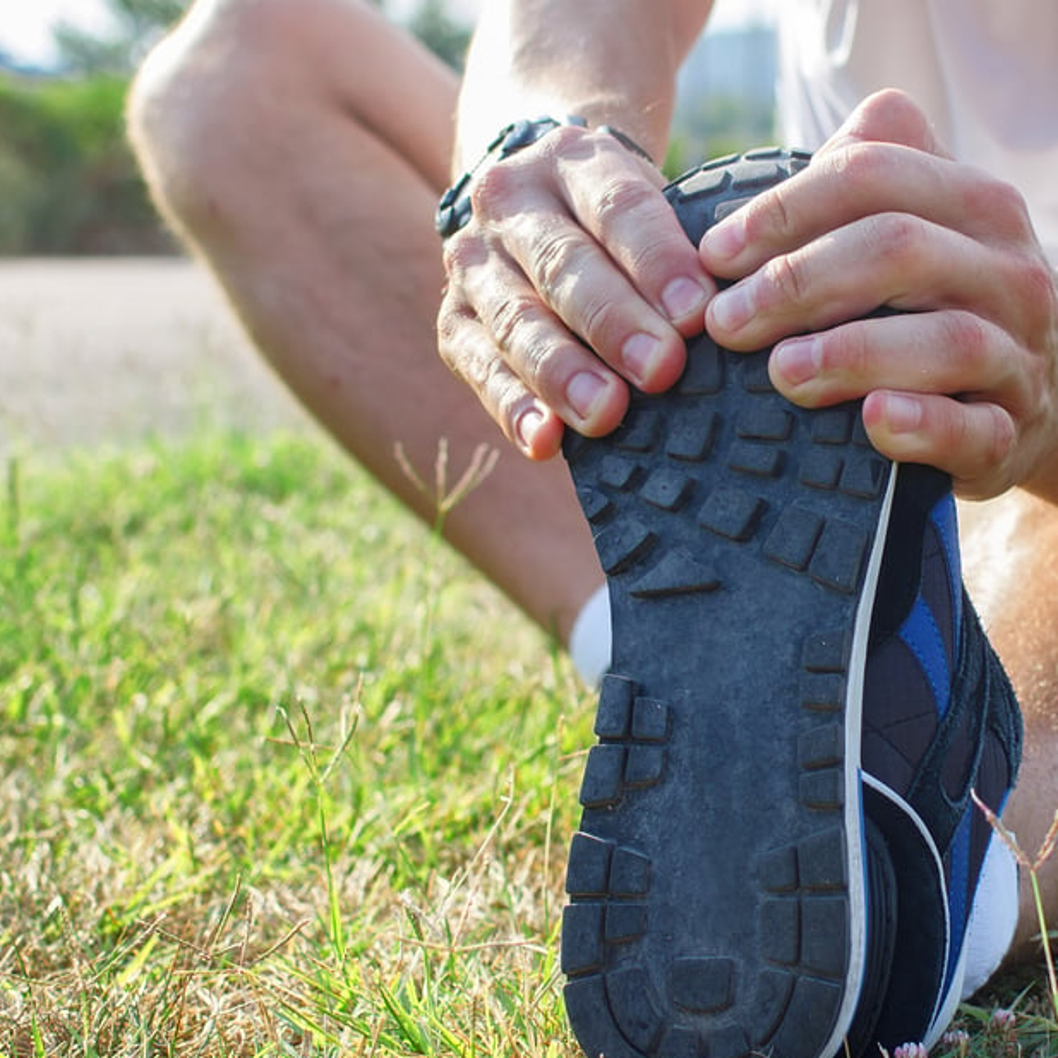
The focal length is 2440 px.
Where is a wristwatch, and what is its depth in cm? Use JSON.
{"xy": [501, 153], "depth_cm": 85.5}
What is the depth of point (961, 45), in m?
1.130
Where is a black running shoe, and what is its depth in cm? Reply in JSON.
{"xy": [774, 733], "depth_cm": 74.0}
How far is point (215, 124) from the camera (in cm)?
123.3
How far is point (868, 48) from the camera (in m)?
1.148
